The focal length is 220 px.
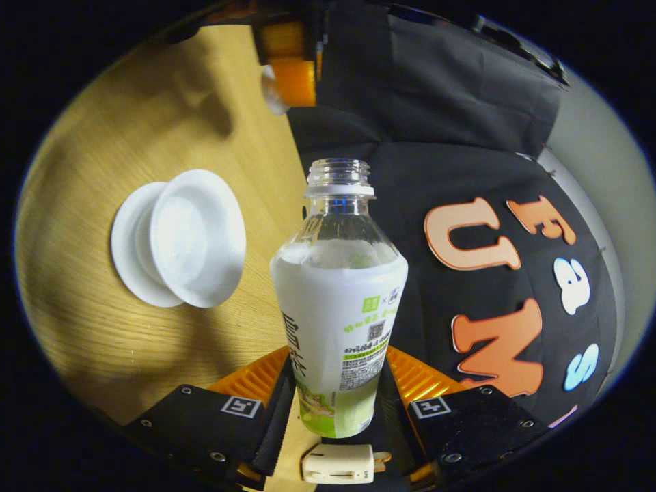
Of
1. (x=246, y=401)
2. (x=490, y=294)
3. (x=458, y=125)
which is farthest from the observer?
(x=458, y=125)

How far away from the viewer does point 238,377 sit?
8.9 cm

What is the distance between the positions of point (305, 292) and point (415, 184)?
2.622ft

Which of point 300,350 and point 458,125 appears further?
point 458,125

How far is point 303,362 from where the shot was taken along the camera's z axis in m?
0.09

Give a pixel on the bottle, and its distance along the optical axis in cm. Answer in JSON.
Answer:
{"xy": [337, 293], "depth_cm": 7.2}

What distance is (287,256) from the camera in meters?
0.08

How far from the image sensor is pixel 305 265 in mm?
77

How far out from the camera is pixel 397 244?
63.4 centimetres

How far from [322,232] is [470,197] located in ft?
2.70

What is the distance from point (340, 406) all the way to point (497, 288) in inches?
24.06

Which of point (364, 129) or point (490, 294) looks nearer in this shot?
point (490, 294)

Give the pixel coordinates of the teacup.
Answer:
(197,235)

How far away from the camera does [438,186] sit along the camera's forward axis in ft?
2.37

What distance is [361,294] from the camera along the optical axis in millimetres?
72

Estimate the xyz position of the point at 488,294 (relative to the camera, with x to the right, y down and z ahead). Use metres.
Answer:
(0.445, 0.151, 0.474)

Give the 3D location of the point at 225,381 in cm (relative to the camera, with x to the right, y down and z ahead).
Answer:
(-5.4, 7.9, 8.3)

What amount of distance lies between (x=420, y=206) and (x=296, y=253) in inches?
27.86

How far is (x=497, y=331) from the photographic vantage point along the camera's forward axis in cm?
40.9
